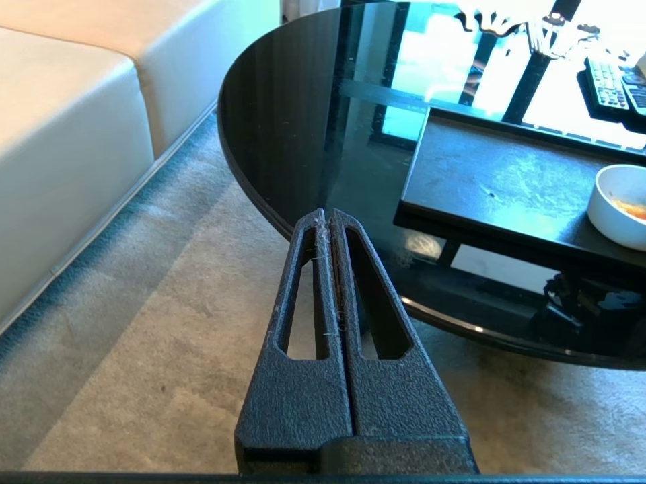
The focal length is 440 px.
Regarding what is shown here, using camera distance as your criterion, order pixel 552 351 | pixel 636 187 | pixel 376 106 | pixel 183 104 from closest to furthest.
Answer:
pixel 552 351 < pixel 636 187 < pixel 376 106 < pixel 183 104

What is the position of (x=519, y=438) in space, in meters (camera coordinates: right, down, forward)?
(0.356, 0.360, 0.820)

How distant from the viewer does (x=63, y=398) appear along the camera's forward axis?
782 mm

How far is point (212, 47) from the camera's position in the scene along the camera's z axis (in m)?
1.17

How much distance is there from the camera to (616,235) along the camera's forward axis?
53.7 cm

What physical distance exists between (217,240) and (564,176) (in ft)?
2.50

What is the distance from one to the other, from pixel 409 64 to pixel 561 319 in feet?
1.90

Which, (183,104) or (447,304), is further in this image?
(183,104)

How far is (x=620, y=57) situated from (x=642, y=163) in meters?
0.38

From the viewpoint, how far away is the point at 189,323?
0.92 metres

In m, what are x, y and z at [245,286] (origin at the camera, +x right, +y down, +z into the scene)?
(-0.179, 0.105, 1.003)

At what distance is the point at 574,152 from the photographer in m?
0.67

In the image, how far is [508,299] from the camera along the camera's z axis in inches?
18.68

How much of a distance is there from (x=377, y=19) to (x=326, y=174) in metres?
0.58

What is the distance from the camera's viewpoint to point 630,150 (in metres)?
0.71

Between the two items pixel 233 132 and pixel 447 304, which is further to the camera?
pixel 233 132

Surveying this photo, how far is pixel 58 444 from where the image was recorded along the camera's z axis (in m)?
0.73
